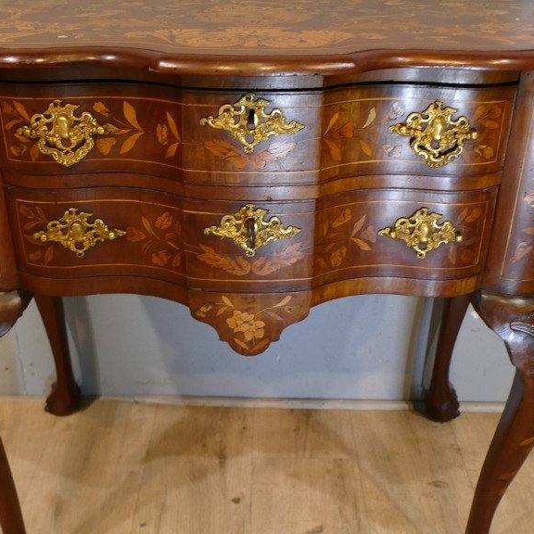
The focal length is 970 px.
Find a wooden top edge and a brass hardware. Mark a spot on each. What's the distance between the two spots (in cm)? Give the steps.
Wooden top edge: at (264, 64), depth: about 91.0 cm
Brass hardware: at (250, 121), depth: about 96.7 cm
Offset in the image plane: about 4.8 cm
Depth offset = 96.7 - 91.0 = 5.7 cm
Distance = sqrt(offset in the image plane^2 + depth offset^2) = sqrt(4.8^2 + 5.7^2) = 7.5 cm
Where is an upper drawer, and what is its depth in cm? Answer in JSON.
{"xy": [247, 132], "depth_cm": 97.5}
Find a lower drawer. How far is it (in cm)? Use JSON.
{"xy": [249, 236], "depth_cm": 102.8}
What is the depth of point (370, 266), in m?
1.089
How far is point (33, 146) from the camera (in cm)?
101.2
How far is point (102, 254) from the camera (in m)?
1.087
